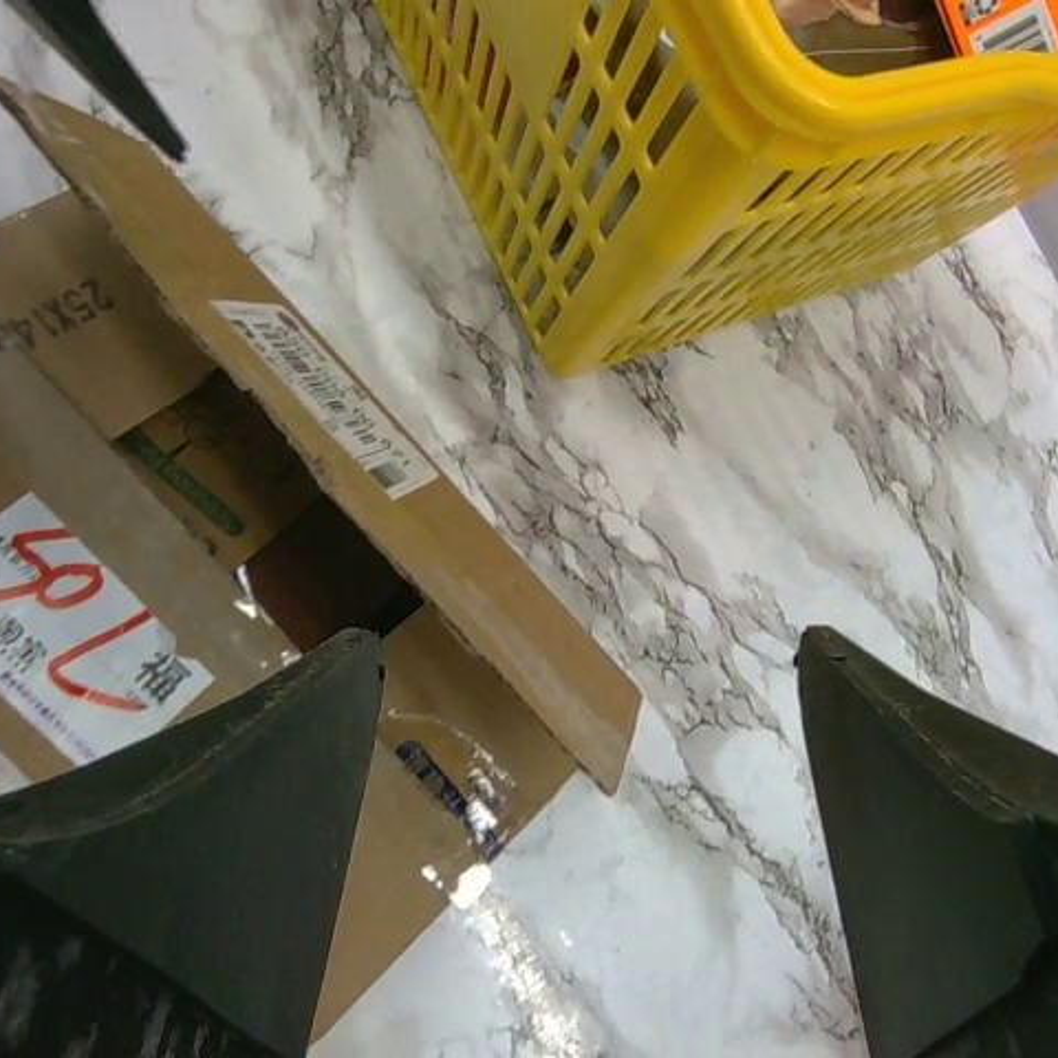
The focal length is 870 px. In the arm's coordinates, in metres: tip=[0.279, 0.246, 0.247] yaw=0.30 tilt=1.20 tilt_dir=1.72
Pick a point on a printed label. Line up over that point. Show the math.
Printed label: at (16, 600)
Spot straight below the gripper: (445, 719)
Error right in the picture: about -0.122 m
Error up in the picture: about 0.029 m
Picture right, in the arm's axes = (cos(yaw), sin(yaw)) = (cos(0.30), sin(0.30)) = (0.955, 0.296)
Picture up, in the arm's axes = (-sin(yaw), cos(yaw)) = (-0.296, 0.955)
Move = error right * picture right + error up * picture up = -0.122 * (0.955, 0.296) + 0.029 * (-0.296, 0.955) = (-0.125, -0.008) m
Goal = tip + move = (0.279, 0.246) + (-0.125, -0.008) = (0.154, 0.238) m
Distance to move = sqrt((-0.125)^2 + (-0.008)^2) = 0.125 m
Already lined up (within 0.02 m)? 0.125 >= 0.02, so no
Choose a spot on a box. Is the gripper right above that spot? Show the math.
Box: at (67, 463)
Spot straight below the gripper: (445, 719)
Error right in the picture: about -0.114 m
Error up in the picture: about 0.070 m
Picture right, in the arm's axes = (cos(yaw), sin(yaw)) = (cos(0.30), sin(0.30)) = (0.955, 0.296)
Picture up, in the arm's axes = (-sin(yaw), cos(yaw)) = (-0.296, 0.955)
Move = error right * picture right + error up * picture up = -0.114 * (0.955, 0.296) + 0.070 * (-0.296, 0.955) = (-0.130, 0.033) m
Goal = tip + move = (0.279, 0.246) + (-0.130, 0.033) = (0.149, 0.279) m
Distance to move = sqrt((-0.130)^2 + 0.033^2) = 0.134 m
Lined up (within 0.02 m)? 0.134 >= 0.02, so no
